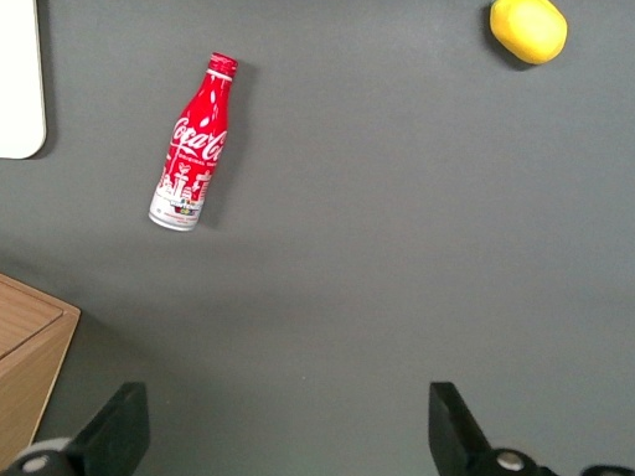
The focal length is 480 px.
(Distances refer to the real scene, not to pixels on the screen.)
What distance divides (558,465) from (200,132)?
606 mm

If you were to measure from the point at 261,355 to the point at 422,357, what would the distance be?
199 mm

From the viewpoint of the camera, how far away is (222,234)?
56.0cm

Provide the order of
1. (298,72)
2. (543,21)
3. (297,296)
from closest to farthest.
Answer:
1. (543,21)
2. (298,72)
3. (297,296)

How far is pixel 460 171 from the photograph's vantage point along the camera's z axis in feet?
1.73

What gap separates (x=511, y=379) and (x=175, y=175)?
46.6 cm

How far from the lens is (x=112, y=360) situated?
23.80 inches

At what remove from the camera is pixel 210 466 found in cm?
64.3

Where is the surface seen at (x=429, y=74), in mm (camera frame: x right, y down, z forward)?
(122, -177, 514)

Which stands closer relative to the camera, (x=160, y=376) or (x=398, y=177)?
(x=398, y=177)

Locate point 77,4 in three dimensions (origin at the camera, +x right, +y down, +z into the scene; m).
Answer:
(-0.258, -0.252, 0.501)

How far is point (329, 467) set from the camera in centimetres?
63.4

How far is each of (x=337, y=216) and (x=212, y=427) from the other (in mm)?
324

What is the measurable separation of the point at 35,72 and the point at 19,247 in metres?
0.21

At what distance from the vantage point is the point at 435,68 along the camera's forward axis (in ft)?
1.68

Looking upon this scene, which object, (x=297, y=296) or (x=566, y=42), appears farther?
(x=297, y=296)

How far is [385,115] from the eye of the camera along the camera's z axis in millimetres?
527

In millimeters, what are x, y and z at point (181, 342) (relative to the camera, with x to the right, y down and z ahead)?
(-169, 131, 596)

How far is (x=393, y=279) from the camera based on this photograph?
56.5cm

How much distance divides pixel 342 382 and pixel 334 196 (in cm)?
23.5

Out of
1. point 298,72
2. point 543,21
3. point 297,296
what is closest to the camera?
point 543,21

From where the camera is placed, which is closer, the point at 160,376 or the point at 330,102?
the point at 330,102

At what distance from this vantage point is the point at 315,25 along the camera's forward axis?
1.664ft
